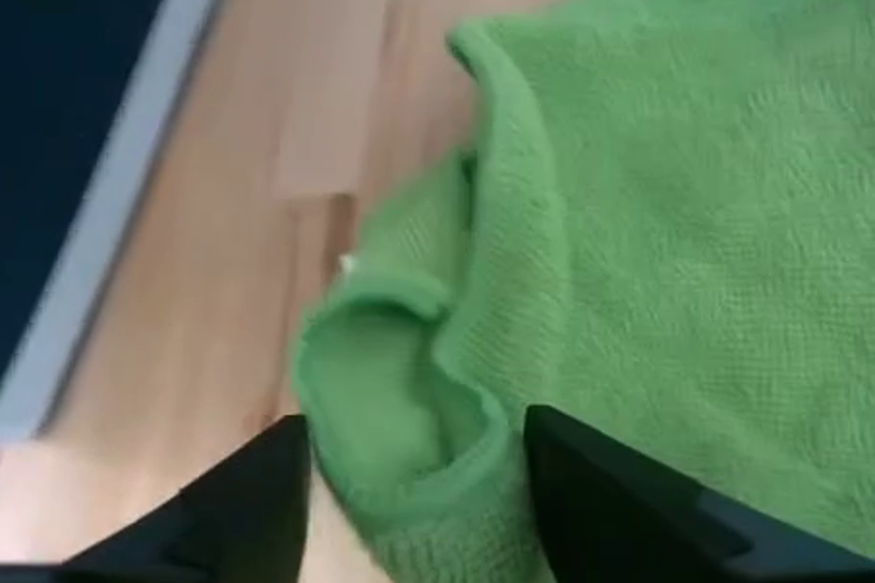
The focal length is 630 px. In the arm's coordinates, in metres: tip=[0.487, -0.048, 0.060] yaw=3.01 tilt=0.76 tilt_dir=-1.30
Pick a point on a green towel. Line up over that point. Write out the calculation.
Green towel: at (673, 265)
Spot straight below the gripper: (428, 452)
Gap right in the picture: about 0.050 m
Gap up in the picture: about 0.041 m
Picture right, in the arm's axes = (cos(yaw), sin(yaw)) = (cos(3.01), sin(3.01)) = (-0.991, 0.131)
Picture up, in the arm's axes = (-sin(yaw), cos(yaw)) = (-0.131, -0.991)
Move = gap right * picture right + gap up * picture up = 0.050 * (-0.991, 0.131) + 0.041 * (-0.131, -0.991) = (-0.055, -0.034) m
Goal = tip + move = (0.487, -0.048) + (-0.055, -0.034) = (0.432, -0.082) m
Distance to move = sqrt((-0.055)^2 + (-0.034)^2) = 0.065 m
Lined up already (within 0.02 m)? 0.065 >= 0.02, so no
